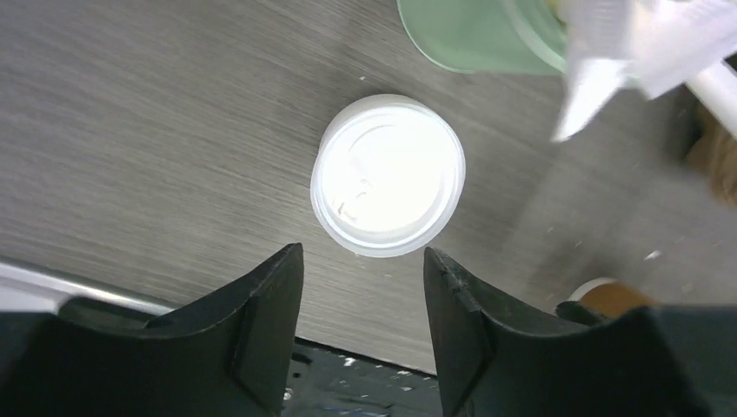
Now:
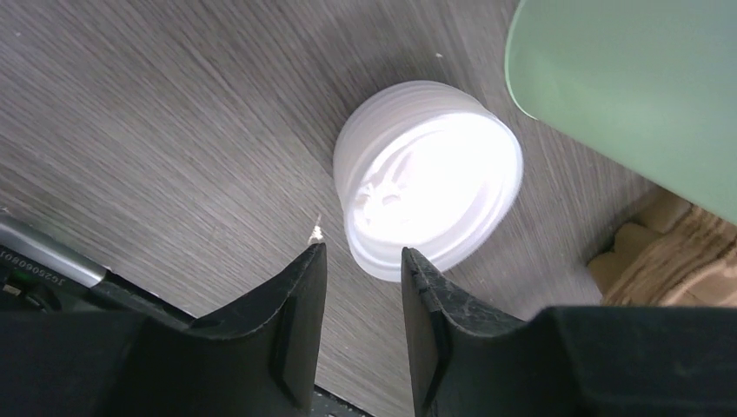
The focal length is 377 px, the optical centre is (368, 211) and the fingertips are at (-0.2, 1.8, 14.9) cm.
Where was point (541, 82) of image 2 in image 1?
[441, 48]
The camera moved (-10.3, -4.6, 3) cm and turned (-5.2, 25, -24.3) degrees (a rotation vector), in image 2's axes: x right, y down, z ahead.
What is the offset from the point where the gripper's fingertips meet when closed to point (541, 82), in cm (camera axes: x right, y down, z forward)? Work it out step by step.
Match in image 1: (441, 48)
Lens distortion: small
Corrected for the turn = (441, 48) rotated by (5.2, -25, 24.3) degrees = (348, 22)
Parallax in x = 348 - 541 = -193 px
Pixels from centre = 348 - 368 = -20 px
Depth = (focal length * move right - pixels from centre * move ahead) / parallax = (377 * (-10.3) - (-20) * 3) / (-193) = (-3883.1 - (-60)) / (-193) = -3823.1 / (-193) = 19.8 cm
Right of the camera = (x - centre x) * depth / focal length = (541 - 368) * 19.8 / 377 = 9.1 cm
Down from the camera = (y - centre y) * depth / focal length = (82 - 211) * 19.8 / 377 = -6.8 cm
Offset = (right, down, depth) - fingertips = (9.1, -6.8, 19.8) - (-0.2, 1.8, 14.9) = (9.3, -8.6, 4.9) cm
Between the fingers? no
